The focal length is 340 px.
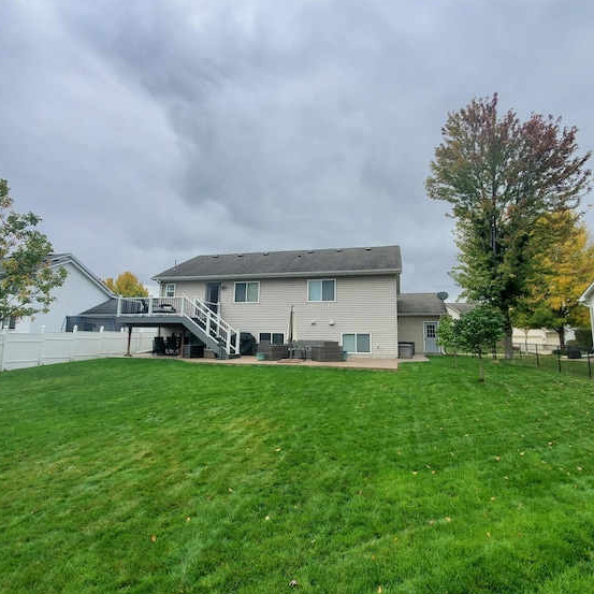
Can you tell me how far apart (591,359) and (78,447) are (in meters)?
24.5

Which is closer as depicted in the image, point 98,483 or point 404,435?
point 98,483

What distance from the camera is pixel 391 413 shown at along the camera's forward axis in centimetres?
659

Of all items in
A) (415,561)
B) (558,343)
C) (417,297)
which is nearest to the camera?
(415,561)

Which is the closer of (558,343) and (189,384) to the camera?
(189,384)

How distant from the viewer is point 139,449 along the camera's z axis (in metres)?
4.94

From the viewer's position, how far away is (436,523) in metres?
3.03

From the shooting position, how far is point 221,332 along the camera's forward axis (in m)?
17.2

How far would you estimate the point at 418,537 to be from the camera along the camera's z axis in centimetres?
283

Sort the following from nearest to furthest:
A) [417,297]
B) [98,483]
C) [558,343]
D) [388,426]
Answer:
1. [98,483]
2. [388,426]
3. [417,297]
4. [558,343]

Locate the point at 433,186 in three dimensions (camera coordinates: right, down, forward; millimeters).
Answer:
(7290, -5946, 17668)

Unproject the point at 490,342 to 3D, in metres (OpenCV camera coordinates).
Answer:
(5.76, 1.32, 10.05)

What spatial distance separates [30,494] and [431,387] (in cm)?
819

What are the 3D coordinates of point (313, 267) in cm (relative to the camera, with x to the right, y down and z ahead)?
(84, -154, 1742)

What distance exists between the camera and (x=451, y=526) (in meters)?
2.96

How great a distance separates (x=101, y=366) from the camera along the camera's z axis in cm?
1334

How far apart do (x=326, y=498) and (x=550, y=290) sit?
85.3 ft

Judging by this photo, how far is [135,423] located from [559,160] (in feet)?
64.8

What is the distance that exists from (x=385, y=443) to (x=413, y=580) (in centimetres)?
271

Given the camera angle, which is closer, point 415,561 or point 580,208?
point 415,561

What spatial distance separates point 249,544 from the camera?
284 cm

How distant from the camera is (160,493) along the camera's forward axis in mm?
3687

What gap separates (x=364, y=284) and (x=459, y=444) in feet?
39.3
